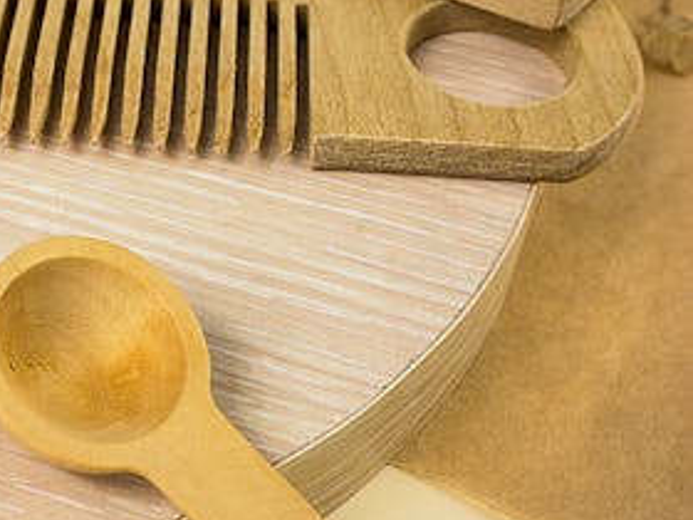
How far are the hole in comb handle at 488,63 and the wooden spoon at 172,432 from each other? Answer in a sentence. Measured in 3D, the distance from the hole in comb handle at 488,63 to the wooden spoon at 172,432 is 9.2 centimetres.
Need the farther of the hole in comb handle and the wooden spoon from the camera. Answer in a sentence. In terms of distance to the camera, between the hole in comb handle and the wooden spoon the larger belongs to the hole in comb handle.
